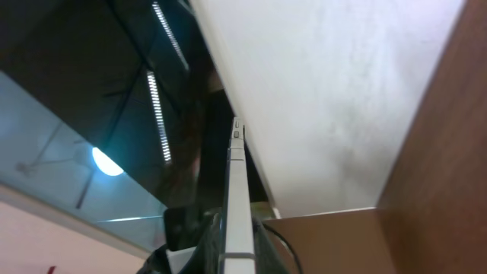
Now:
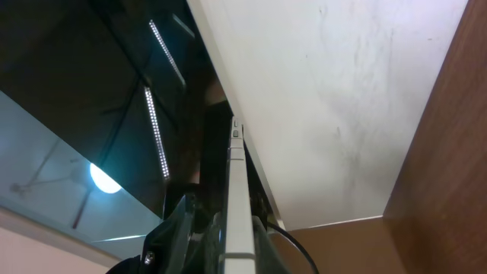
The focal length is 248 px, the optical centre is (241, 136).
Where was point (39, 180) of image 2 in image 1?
[46, 162]
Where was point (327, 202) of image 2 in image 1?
[321, 193]
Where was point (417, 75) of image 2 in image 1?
[411, 76]
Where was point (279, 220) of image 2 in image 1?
[275, 208]
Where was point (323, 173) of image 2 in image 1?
[318, 166]
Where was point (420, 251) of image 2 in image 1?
[406, 242]
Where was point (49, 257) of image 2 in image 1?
[55, 234]
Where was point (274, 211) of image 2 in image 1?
[269, 199]
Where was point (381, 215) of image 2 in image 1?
[373, 207]
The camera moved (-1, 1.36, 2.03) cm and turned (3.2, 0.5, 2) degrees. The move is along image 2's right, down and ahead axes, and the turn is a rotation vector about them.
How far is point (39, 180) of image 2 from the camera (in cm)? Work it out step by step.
Match in image 1: (46, 162)
Lens distortion: small
With the camera's turn undone = (46, 162) rotated by (-3.2, -0.5, -2) degrees = (42, 183)
Parallax in x = 42 − 39 = 3 px, too small to triangulate
Estimated depth ≈ 68.9 cm
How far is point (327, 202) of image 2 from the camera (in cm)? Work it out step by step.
Match in image 1: (321, 193)
Lens distortion: small
With the camera's turn undone = (321, 193) rotated by (-3.2, -0.5, -2) degrees = (322, 205)
Parallax in x = 322 − 327 = -5 px, too small to triangulate
Estimated depth ≈ 81.6 cm
